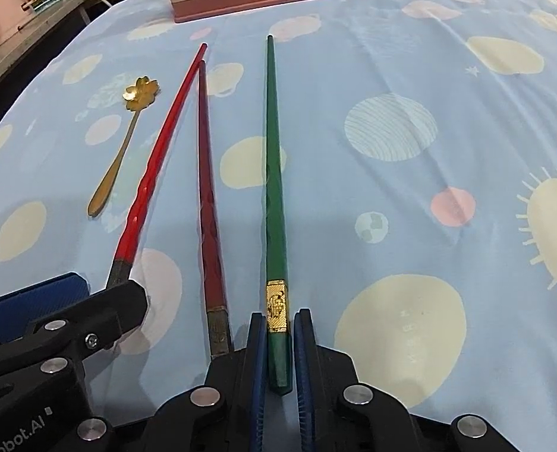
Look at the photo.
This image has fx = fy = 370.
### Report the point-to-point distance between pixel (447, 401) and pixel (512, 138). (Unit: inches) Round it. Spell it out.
five inches

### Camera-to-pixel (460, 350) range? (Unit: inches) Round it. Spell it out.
four inches

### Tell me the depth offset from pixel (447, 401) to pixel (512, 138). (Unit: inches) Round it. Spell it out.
two inches

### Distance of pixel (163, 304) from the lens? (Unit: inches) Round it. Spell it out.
six inches

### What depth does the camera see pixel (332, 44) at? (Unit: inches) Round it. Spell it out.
nine inches

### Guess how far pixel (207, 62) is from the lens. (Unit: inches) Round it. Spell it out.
ten inches

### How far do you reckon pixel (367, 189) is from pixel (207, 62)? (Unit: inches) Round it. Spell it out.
seven inches

